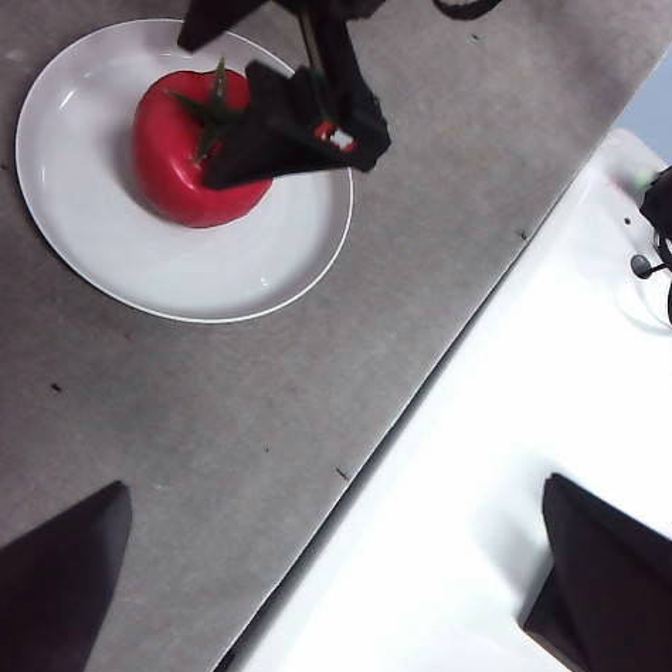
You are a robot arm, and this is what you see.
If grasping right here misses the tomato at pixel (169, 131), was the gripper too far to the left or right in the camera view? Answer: right
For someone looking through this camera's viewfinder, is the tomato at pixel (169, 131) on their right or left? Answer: left
